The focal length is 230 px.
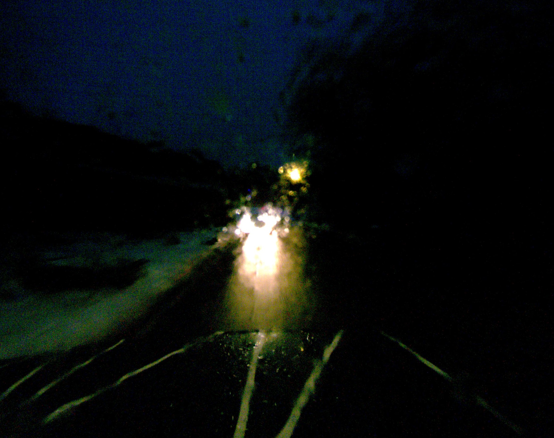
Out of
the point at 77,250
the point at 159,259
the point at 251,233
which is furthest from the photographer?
the point at 251,233

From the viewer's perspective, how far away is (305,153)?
1272 cm

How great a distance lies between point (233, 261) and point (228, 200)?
21815 mm

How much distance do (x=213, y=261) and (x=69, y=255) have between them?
5.03 m

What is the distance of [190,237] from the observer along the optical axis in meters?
14.2

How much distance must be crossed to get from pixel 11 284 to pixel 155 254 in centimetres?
428

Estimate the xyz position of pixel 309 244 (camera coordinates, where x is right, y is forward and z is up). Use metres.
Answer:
(1.29, 9.56, -1.05)

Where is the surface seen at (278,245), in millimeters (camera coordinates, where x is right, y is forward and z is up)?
(41, 9209, -1048)

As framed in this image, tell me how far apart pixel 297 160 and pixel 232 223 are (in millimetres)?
18092

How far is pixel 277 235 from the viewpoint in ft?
42.9

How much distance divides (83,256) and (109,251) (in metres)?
1.02

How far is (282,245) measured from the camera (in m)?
9.16

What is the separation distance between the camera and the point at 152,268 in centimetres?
652

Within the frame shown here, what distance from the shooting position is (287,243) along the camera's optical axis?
976cm

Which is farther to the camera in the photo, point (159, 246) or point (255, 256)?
point (159, 246)

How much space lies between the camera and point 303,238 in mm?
11791

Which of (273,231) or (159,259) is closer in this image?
(159,259)

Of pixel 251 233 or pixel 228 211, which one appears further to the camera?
pixel 228 211

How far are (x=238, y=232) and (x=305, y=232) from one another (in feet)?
20.8

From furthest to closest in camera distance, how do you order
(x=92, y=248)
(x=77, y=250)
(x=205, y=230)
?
(x=205, y=230) > (x=92, y=248) > (x=77, y=250)

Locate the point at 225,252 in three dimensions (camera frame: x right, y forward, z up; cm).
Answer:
(-216, 964, -139)

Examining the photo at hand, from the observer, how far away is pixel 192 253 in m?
9.13

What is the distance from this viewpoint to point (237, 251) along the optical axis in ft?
32.0
